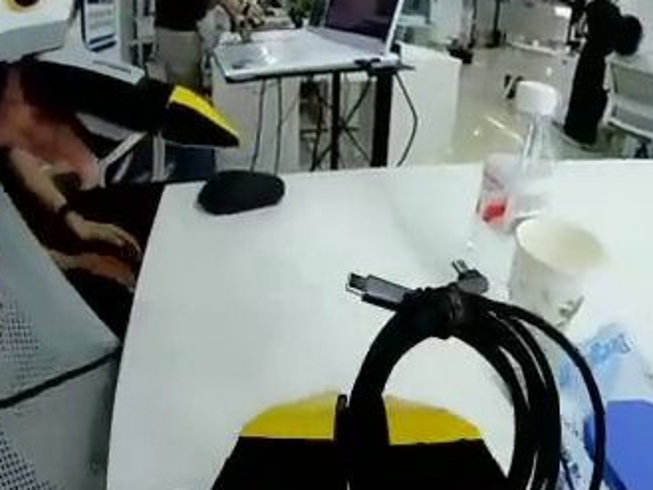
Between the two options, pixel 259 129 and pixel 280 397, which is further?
pixel 259 129

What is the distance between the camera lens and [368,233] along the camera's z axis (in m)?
0.426

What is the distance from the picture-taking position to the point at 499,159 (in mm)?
293

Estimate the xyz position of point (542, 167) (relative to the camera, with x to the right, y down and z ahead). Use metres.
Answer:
(0.160, -0.056, 0.278)

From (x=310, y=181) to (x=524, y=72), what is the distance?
471.5 centimetres

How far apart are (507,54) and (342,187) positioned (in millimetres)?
5103

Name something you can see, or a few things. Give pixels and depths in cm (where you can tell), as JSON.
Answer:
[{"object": "coiled black cable", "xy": [483, 344]}, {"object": "paper cup", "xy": [556, 266], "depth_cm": 24.3}, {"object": "dark mouse", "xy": [241, 191], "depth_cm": 45.9}]

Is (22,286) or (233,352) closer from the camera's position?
(22,286)

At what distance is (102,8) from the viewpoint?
285.3 centimetres

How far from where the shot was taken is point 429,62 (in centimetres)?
183.0

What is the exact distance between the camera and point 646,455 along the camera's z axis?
17.4cm

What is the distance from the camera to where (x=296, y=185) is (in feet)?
1.721

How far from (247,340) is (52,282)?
14.4cm

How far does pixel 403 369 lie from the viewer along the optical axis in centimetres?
27.2

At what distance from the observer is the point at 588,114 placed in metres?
2.865

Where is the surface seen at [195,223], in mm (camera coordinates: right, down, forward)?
(-141, -22, 436)

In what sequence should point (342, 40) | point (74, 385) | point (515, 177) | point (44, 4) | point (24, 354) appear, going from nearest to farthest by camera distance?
point (44, 4) < point (24, 354) < point (74, 385) < point (515, 177) < point (342, 40)

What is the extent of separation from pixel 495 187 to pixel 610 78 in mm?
2905
